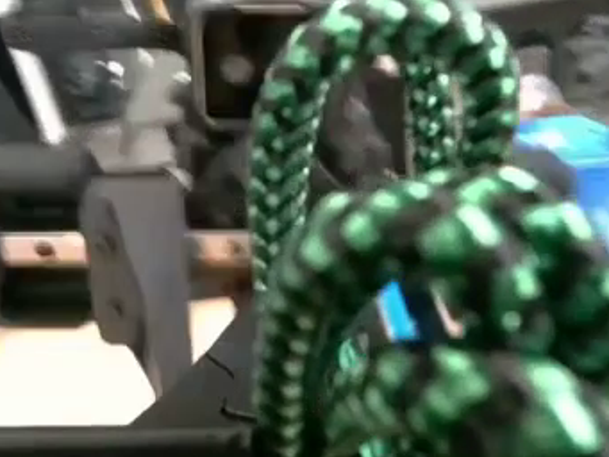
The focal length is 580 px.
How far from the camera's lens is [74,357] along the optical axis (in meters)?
0.497

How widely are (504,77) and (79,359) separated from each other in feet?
1.629

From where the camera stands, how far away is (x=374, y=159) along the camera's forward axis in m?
0.191

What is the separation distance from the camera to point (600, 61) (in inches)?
119.71

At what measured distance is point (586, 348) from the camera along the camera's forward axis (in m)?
0.054

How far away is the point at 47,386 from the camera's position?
472 mm

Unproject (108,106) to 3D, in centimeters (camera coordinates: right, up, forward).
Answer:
(-117.9, 73.5, 333.4)

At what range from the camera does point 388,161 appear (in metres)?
0.193

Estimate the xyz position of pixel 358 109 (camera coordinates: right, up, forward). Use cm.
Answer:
(1.7, 3.9, 19.2)

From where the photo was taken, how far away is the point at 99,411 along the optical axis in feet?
1.452

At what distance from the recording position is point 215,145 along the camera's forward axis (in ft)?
0.542

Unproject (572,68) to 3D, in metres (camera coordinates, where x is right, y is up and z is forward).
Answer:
(1.226, 0.742, 2.762)

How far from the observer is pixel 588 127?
1.186ft
